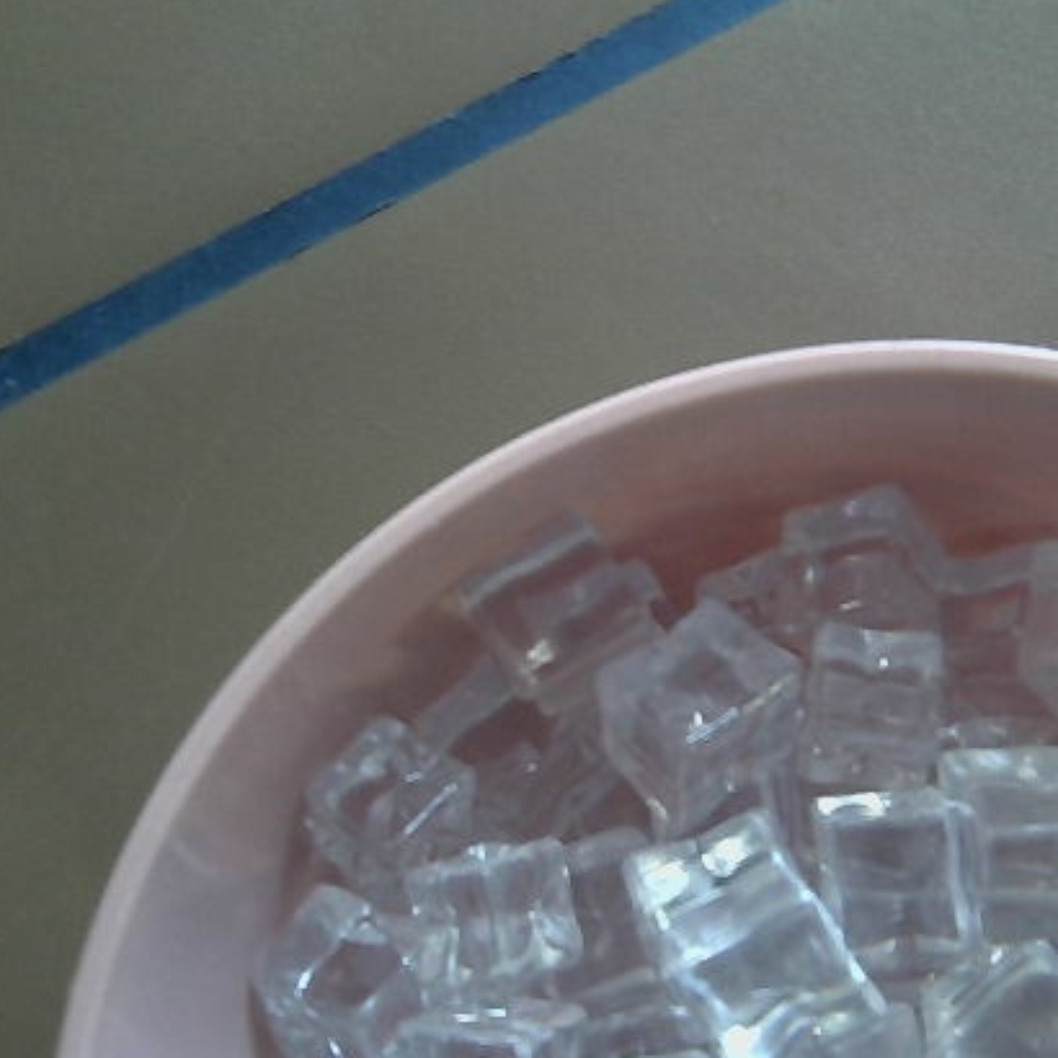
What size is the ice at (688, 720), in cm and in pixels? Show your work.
Real span ≈ 3.1 cm
Edges: (617, 768), (788, 656)
Span in the image = √((788 - 617)² + (768 - 656)²) = 204 px
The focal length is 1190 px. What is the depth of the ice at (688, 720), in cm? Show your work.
Depth = focal length × real span / span in the image = 1190 × 3.1 / 204 = 18.1 cm
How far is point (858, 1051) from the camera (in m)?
0.171
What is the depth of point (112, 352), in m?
0.231
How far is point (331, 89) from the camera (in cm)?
23.2
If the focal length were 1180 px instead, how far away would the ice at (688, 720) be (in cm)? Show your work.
Depth = focal length × real span / span in the image = 1180 × 3.1 / 204 = 17.9 cm
